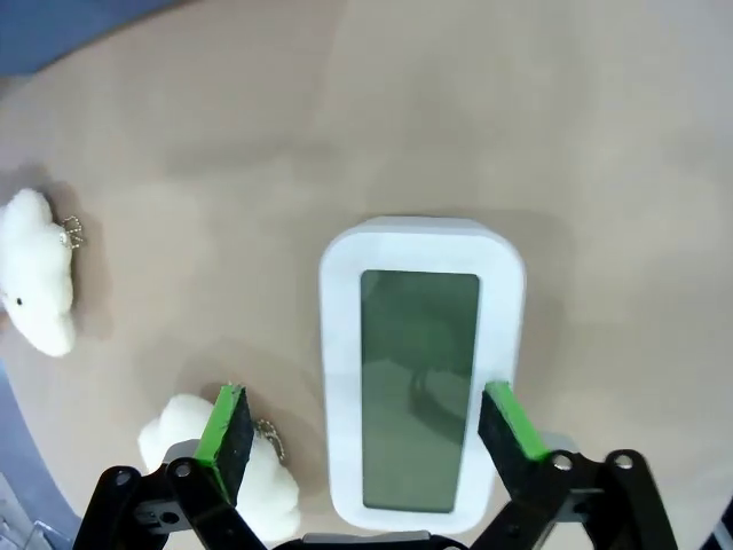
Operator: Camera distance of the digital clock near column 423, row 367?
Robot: 145mm
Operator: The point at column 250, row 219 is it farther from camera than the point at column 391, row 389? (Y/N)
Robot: Y
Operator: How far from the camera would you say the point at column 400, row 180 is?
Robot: 175mm
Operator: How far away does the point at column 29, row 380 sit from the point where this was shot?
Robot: 257mm
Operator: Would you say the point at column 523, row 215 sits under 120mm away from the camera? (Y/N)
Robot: N
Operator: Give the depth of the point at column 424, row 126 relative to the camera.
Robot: 167mm
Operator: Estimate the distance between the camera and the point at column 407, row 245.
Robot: 134mm
